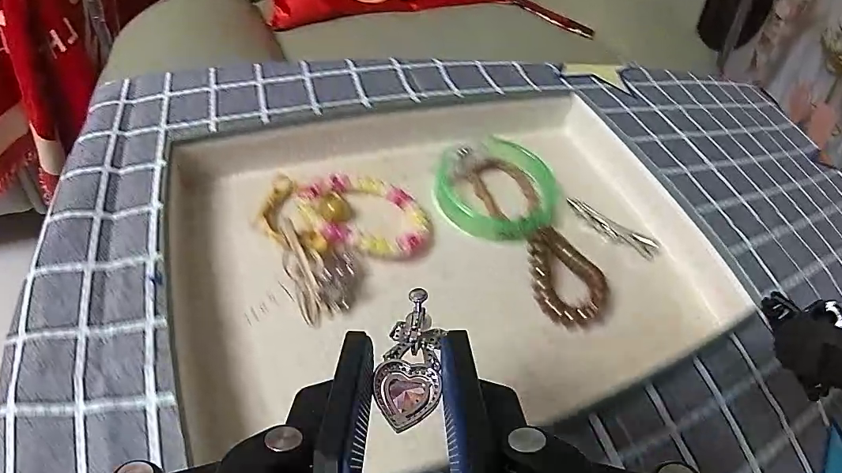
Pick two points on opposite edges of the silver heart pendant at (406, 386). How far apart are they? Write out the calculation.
Physical size: about 1.9 cm
Edge pixels: (387, 358), (426, 416)
Size in the image = sqrt((426 - 387)^2 + (416 - 358)^2) = 70 px
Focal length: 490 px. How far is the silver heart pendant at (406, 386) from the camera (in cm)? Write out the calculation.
Depth = focal length * physical size / size in the image = 490 * 1.9 / 70 = 13.3 cm
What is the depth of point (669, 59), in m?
0.68
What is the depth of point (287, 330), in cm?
22.0
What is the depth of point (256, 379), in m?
0.20
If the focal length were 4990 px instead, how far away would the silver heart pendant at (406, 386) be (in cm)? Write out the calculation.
Depth = focal length * physical size / size in the image = 4990 * 1.9 / 70 = 135.4 cm
